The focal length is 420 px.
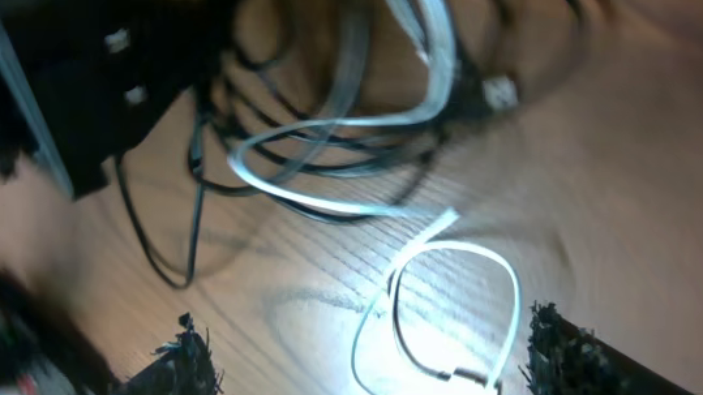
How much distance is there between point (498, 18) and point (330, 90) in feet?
0.33

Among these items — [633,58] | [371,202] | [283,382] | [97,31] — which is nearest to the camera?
[97,31]

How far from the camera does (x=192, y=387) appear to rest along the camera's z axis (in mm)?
89

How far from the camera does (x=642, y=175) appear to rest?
184 mm

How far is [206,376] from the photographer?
0.316ft

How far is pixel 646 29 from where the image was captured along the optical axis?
179 mm

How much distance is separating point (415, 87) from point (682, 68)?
117 mm

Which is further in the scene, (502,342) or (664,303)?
(502,342)

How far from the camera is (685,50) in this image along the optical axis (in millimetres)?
173

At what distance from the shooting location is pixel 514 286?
0.705 ft

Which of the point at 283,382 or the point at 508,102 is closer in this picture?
the point at 508,102

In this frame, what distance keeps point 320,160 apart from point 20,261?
1.321 ft

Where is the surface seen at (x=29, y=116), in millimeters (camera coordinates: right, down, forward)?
(-107, -27, 141)

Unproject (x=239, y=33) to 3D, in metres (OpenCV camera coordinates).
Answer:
(-0.074, -0.108, 0.282)

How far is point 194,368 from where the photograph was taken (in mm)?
91

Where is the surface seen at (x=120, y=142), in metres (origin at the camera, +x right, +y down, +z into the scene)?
(-0.096, -0.023, 0.177)

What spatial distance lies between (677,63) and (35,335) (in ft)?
1.82

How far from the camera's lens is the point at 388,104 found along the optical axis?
237 millimetres

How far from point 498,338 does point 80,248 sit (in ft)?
1.25

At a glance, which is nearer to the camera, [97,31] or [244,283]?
[97,31]

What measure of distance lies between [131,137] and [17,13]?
0.186ft

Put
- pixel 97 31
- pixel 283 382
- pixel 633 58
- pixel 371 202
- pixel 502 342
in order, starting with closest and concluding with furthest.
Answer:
pixel 97 31 → pixel 633 58 → pixel 502 342 → pixel 371 202 → pixel 283 382

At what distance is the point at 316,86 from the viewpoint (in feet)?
0.85
